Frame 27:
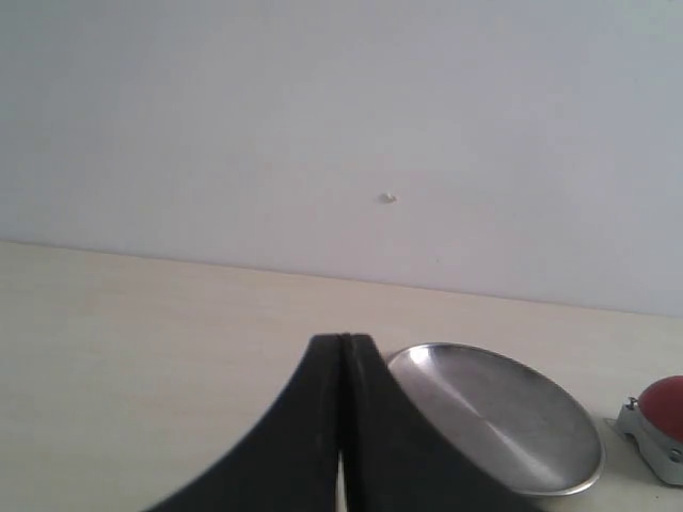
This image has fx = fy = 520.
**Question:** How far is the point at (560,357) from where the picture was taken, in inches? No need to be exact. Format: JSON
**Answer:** {"answer_in": 24}

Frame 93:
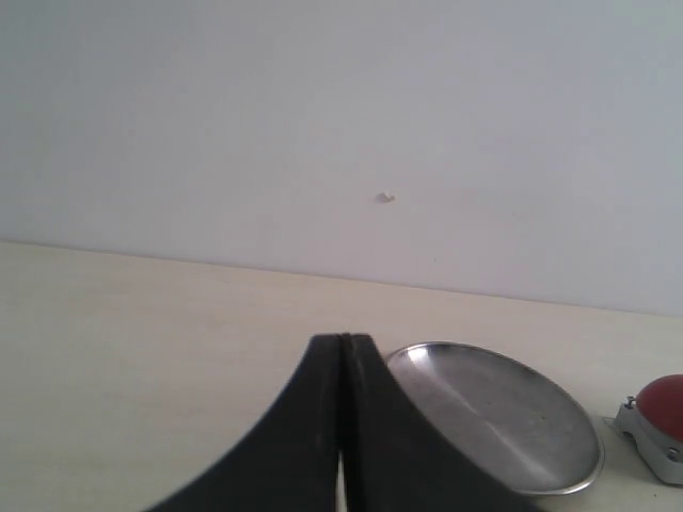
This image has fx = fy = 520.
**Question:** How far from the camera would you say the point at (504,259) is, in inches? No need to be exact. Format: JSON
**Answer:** {"answer_in": 30}

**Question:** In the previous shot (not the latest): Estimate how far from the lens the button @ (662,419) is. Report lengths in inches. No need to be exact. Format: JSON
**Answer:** {"answer_in": 18}

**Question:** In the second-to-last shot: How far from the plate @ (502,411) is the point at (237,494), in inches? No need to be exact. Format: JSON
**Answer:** {"answer_in": 19}

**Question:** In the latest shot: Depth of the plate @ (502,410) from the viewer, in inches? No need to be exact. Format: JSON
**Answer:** {"answer_in": 20}

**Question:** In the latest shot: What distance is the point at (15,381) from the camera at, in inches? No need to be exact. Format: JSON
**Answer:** {"answer_in": 17}

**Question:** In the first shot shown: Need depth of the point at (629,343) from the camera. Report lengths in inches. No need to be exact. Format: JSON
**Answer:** {"answer_in": 27}

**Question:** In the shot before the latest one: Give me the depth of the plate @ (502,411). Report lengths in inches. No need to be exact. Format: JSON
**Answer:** {"answer_in": 20}

